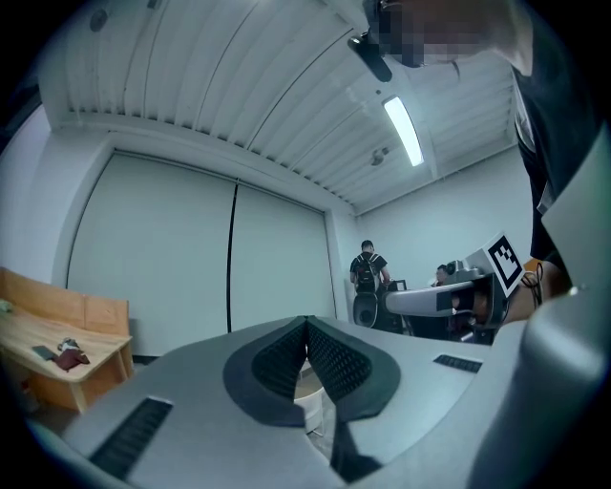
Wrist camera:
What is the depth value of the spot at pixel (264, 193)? About 2.09 m
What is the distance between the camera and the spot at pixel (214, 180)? About 1.59 m
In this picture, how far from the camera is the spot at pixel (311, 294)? About 2.10 m
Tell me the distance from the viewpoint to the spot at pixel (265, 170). About 1.86 m
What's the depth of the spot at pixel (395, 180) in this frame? About 2.54 m
